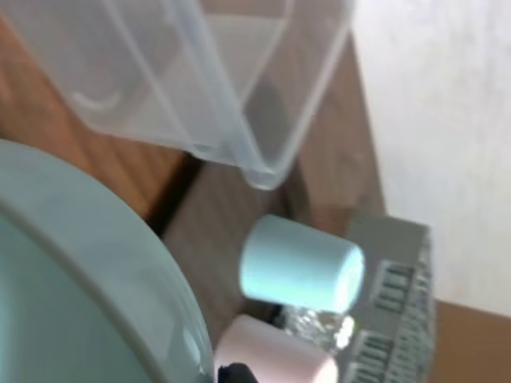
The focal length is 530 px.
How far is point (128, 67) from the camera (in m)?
0.196
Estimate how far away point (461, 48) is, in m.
0.550
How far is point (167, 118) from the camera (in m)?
0.215
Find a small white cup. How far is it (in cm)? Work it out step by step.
Position in the image: (302, 265)
Endpoints: (242, 253), (362, 277)
Size in pixels = √((362 − 242)² + (277 − 253)²) = 122 px
Actual size ≈ 10.0 cm
Depth = focal length × actual size ÷ size in pixels = 530 × 10.0 ÷ 122 = 43.4 cm
